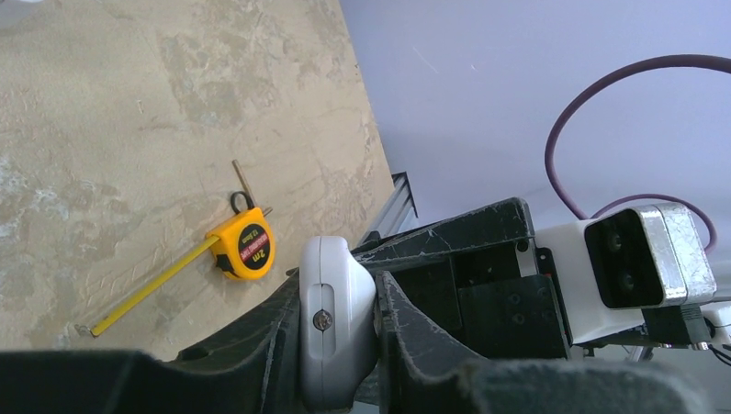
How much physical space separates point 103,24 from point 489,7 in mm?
529

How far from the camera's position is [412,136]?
2.407 ft

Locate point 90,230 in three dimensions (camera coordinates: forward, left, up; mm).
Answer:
(241, 169, -15)

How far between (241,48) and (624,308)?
15.06 inches

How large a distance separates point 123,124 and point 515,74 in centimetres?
56.6

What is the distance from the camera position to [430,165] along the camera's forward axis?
749mm

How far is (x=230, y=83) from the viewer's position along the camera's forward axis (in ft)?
1.221

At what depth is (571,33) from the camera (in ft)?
1.907

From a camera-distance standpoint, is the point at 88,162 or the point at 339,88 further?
the point at 339,88

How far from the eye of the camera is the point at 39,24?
0.232 m

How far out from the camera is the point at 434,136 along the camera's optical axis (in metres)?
0.721

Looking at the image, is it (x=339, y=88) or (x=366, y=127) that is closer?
(x=339, y=88)

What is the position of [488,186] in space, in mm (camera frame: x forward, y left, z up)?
(731, -227, 37)

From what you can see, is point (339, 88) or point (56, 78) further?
point (339, 88)

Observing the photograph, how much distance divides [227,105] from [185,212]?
0.374 feet

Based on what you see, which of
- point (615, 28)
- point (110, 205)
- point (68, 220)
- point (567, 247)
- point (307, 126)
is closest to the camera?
point (567, 247)

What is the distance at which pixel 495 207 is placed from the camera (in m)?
0.198

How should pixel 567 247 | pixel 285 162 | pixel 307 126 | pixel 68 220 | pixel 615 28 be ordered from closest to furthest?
pixel 567 247
pixel 68 220
pixel 285 162
pixel 307 126
pixel 615 28

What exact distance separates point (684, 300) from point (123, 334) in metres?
0.300

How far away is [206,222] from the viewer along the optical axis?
322 mm

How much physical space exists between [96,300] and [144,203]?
71mm

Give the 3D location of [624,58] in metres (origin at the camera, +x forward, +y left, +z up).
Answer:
(0.574, -0.379, 0.218)

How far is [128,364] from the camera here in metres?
0.032
